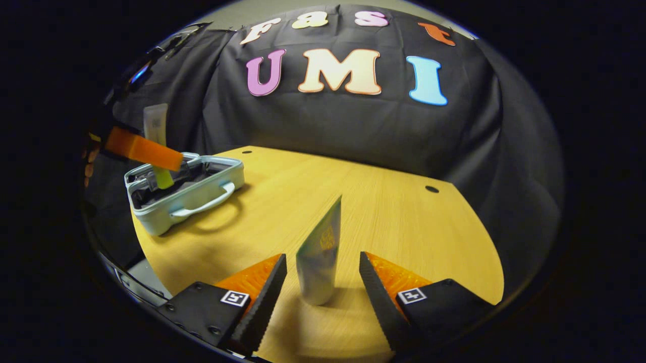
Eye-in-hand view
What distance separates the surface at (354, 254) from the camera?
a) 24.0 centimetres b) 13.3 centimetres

a

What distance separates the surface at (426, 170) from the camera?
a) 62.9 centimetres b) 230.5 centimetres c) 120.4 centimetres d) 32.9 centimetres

a

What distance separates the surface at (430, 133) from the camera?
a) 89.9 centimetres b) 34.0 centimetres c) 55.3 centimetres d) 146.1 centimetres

c

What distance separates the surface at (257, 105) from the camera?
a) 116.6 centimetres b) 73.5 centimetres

b

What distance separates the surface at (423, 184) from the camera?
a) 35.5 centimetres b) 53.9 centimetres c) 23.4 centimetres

b

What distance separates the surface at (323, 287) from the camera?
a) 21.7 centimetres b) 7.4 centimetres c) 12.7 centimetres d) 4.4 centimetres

c

